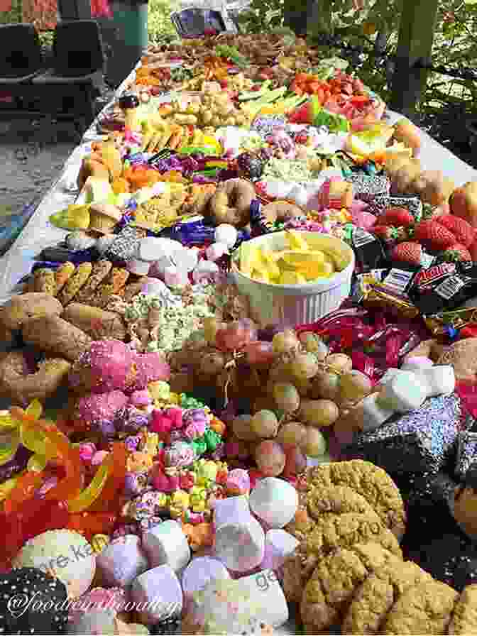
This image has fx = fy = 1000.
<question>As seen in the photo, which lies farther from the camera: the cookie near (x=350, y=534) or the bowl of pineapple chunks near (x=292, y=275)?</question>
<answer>bowl of pineapple chunks</answer>
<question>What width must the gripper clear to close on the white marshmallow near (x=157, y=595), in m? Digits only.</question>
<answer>0.035</answer>
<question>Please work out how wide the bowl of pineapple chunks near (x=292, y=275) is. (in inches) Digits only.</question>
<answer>4.5</answer>
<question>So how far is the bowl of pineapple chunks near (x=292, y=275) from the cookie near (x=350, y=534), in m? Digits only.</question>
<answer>0.330</answer>
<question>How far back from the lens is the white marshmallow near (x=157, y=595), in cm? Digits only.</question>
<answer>66.2</answer>
